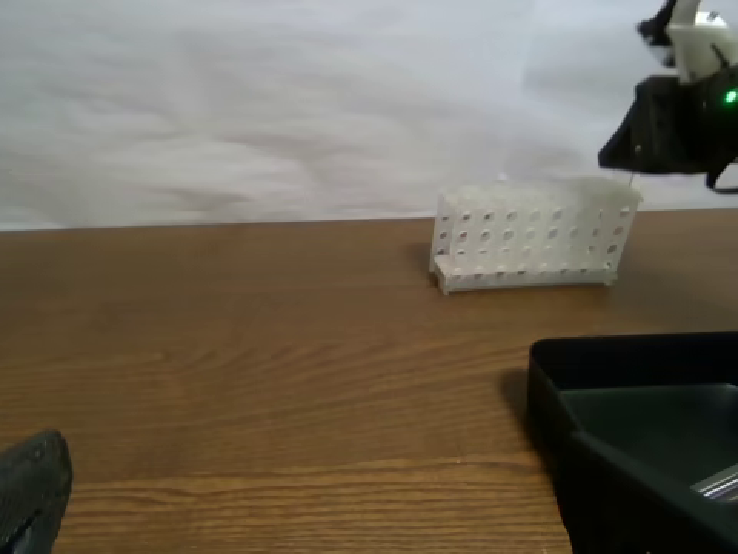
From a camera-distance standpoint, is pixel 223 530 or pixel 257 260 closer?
pixel 223 530

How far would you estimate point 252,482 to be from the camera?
0.947ft

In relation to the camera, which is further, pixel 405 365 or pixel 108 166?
pixel 108 166

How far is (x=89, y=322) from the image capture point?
41.6 centimetres

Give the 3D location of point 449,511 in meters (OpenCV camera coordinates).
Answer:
(0.045, 0.132, 0.285)

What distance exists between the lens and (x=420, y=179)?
637 mm

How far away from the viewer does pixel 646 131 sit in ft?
1.28

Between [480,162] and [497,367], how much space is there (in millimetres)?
322

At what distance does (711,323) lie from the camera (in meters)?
0.48

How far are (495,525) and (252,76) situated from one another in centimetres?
48.6

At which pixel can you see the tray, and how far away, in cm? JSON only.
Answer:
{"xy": [641, 383], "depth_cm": 38.7}

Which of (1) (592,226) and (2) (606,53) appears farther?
(2) (606,53)

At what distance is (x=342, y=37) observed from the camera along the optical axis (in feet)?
1.77

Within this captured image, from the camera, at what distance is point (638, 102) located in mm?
395

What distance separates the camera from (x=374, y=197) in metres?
0.64

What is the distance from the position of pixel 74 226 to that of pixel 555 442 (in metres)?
0.58

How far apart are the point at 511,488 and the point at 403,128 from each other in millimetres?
426

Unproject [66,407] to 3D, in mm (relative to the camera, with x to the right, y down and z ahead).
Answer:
(-213, 92, 328)

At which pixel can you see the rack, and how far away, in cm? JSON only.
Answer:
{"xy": [535, 236], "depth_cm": 48.6}
